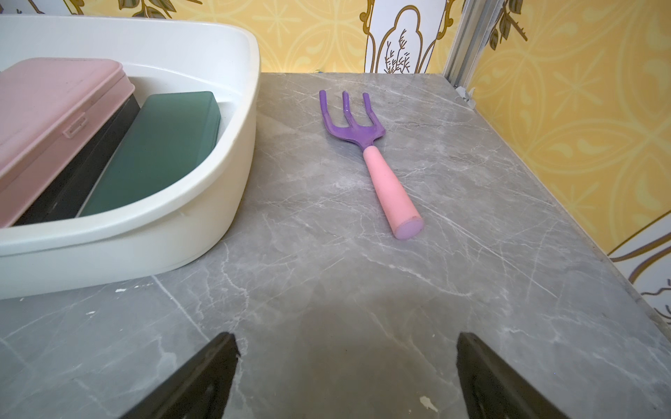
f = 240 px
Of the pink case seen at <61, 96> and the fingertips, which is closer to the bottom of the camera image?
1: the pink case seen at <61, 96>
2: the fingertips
2
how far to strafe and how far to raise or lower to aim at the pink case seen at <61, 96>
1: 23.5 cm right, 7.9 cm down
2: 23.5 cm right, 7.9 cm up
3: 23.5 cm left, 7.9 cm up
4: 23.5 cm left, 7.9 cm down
3
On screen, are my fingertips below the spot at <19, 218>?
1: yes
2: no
1
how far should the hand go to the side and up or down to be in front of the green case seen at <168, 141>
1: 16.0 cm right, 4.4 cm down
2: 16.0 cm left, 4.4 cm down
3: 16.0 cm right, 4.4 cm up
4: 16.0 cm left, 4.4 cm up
4
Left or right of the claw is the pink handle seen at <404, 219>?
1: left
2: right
2
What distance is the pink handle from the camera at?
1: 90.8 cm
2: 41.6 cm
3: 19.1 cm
3
